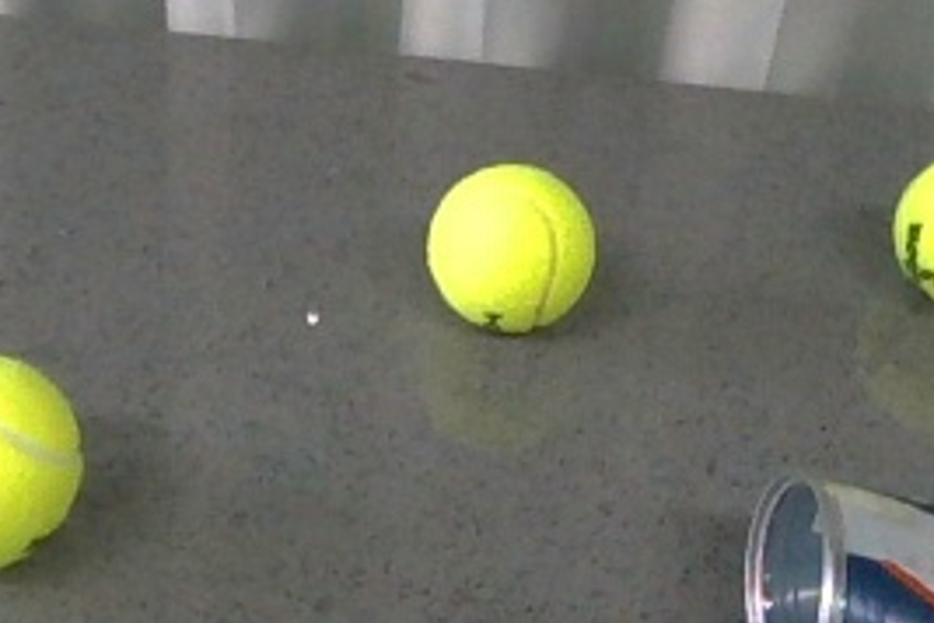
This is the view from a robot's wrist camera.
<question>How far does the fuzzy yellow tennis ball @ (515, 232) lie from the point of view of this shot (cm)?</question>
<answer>around 54 cm</answer>
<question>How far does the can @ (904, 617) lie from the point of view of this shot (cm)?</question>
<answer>around 37 cm</answer>
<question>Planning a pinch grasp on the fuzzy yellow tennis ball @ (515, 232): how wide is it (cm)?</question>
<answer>around 6 cm</answer>
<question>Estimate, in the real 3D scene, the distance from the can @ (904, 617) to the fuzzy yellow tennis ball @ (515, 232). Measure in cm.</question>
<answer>around 21 cm</answer>
